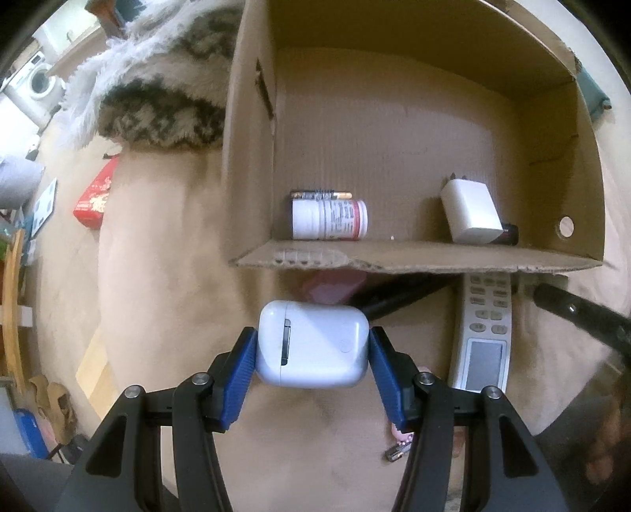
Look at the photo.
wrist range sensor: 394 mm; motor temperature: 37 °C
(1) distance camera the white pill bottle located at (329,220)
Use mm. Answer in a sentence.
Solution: The scene depth at the white pill bottle located at (329,220) is 147 millimeters.
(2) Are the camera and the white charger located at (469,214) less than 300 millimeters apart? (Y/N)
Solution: Y
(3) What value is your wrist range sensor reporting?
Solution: It reads 394 mm.
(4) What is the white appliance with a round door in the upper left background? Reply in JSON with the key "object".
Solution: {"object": "washing machine"}
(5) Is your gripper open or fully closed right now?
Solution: My gripper is open, with the fingers spread apart around a white case.
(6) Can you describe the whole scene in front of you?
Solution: I'm looking down at a tan cloth-like surface with an open cardboard box on it, holding a few small items, while a small white case sits between my gripper's fingers. A grey handset with buttons and a screen lies just outside the box, and a fluffy grey and white textile is beside it. In the background at the upper left there is a front-loading washing machine.
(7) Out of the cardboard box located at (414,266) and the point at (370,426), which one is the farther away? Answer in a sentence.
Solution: Of the cardboard box located at (414,266) and the point at (370,426), the more distant from the viewpoint is the point at (370,426).
